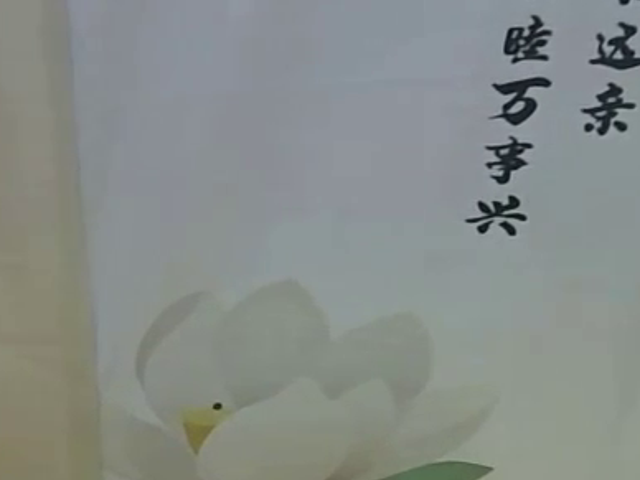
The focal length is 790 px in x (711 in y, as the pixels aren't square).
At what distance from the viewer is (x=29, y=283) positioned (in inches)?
27.35

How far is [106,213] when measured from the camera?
0.685 m

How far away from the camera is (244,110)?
2.221ft

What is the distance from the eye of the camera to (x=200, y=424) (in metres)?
0.787

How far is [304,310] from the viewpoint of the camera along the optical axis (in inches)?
29.81

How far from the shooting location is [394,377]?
0.798m
